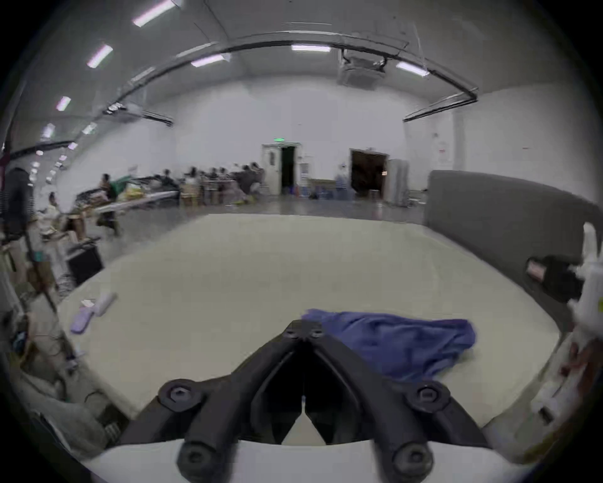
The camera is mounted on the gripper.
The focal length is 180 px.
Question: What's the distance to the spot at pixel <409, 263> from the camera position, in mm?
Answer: 690 mm

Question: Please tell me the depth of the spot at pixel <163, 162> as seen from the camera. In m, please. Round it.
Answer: 6.25 m

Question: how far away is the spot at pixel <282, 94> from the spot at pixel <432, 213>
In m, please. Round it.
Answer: 7.29 m

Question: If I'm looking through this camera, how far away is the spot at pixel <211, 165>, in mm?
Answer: 6490 mm

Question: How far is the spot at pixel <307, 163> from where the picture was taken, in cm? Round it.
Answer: 653 cm

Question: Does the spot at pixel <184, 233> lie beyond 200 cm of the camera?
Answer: no

